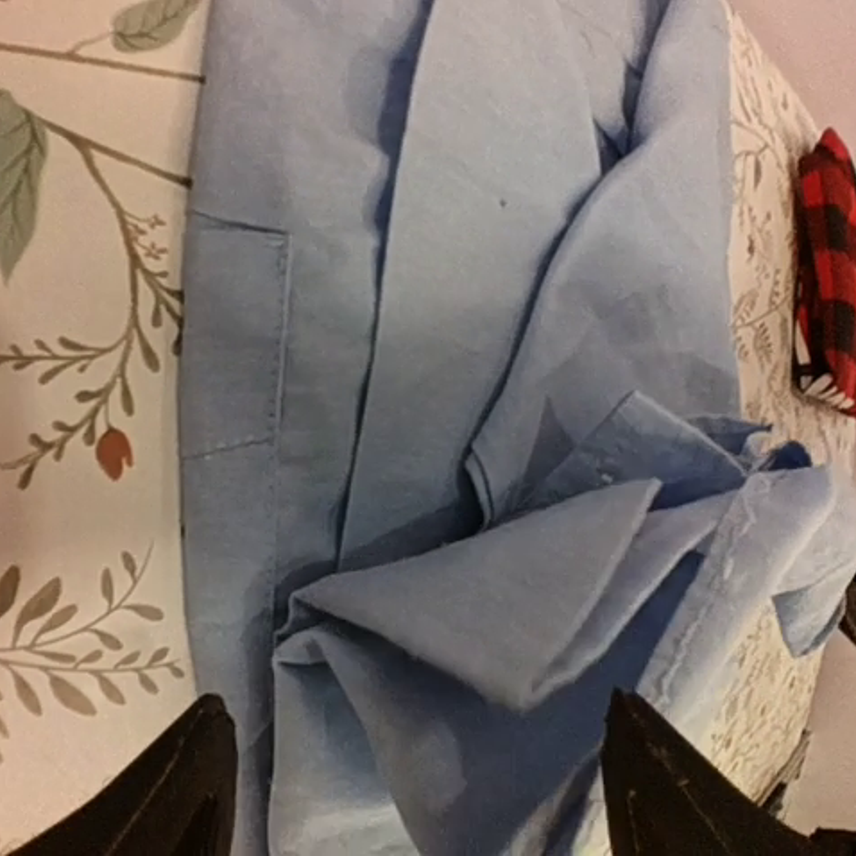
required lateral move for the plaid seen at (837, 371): Right.
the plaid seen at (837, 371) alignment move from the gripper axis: 29.1 cm right / 3.7 cm down.
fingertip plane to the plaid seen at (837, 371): 27.6 cm.
